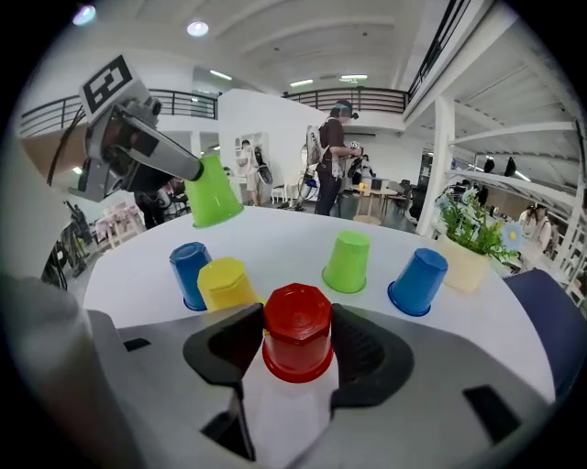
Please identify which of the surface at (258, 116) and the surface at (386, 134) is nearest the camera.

The surface at (258, 116)

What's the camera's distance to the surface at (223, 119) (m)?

3.55m

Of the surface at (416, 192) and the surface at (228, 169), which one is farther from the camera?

The surface at (228, 169)

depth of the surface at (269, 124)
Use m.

3.19m

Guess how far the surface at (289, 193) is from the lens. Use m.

3.67m

